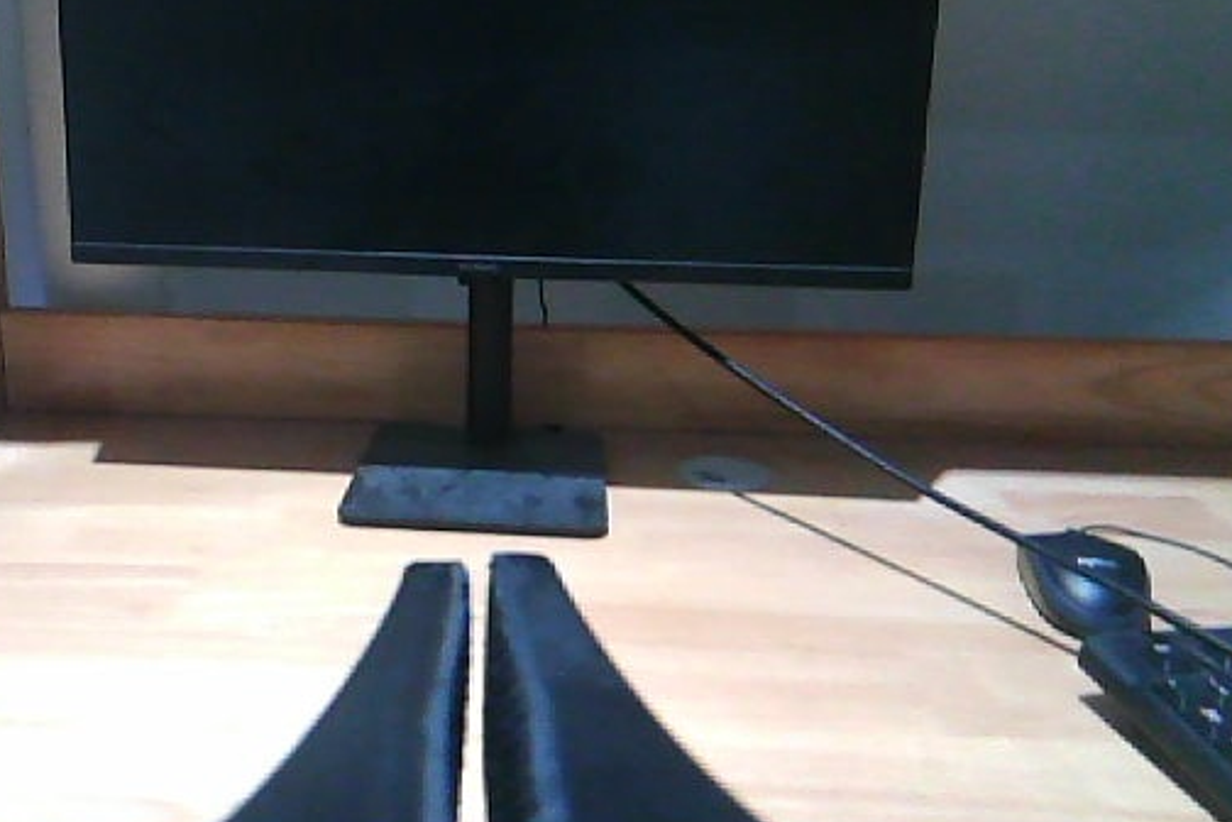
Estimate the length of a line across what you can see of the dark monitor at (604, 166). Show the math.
Real size ≈ 52.8 cm
Endpoints: (67, 166), (922, 166)
Apparent size = 922 − 67 = 855 px
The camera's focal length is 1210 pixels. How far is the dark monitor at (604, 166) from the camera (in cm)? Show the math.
Depth = focal length × real size / apparent size = 1210 × 52.8 / 855 = 74.7 cm
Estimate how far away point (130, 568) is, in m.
0.70
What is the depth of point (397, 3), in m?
0.73
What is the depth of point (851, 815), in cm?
49.9
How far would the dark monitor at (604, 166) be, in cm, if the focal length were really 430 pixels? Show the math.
Depth = focal length × real size / apparent size = 430 × 52.8 / 855 = 26.6 cm
